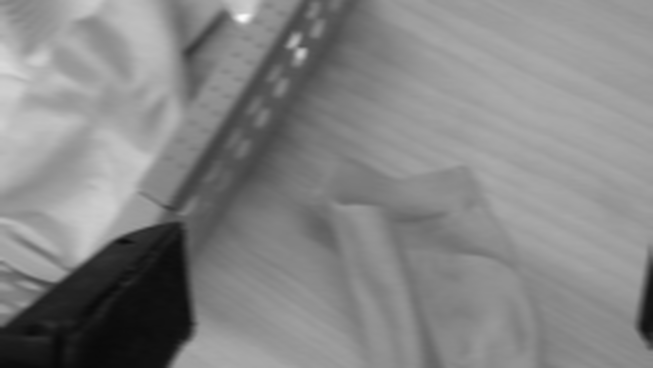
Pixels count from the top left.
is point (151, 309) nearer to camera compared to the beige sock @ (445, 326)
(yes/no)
yes
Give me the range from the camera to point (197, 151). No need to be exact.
approx. 0.15 m
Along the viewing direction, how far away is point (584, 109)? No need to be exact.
approx. 0.22 m
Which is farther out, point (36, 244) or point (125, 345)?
point (36, 244)
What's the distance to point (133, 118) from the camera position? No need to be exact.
approx. 0.20 m
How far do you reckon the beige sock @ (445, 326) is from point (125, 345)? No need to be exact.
approx. 0.16 m
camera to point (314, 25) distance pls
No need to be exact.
approx. 0.22 m
